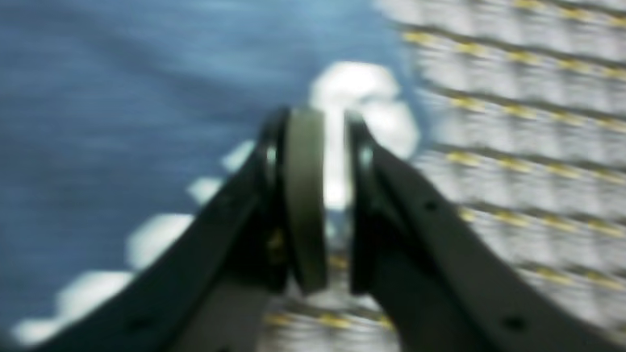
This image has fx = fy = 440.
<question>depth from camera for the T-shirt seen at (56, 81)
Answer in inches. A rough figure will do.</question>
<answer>6 inches</answer>
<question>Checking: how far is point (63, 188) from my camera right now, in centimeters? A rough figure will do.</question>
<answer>16 centimeters</answer>
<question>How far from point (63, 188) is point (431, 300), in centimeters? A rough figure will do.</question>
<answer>14 centimeters</answer>
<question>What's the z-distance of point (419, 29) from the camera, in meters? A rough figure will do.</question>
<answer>0.20 meters</answer>
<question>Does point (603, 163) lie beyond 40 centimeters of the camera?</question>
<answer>no</answer>
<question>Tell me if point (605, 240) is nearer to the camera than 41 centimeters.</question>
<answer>yes</answer>
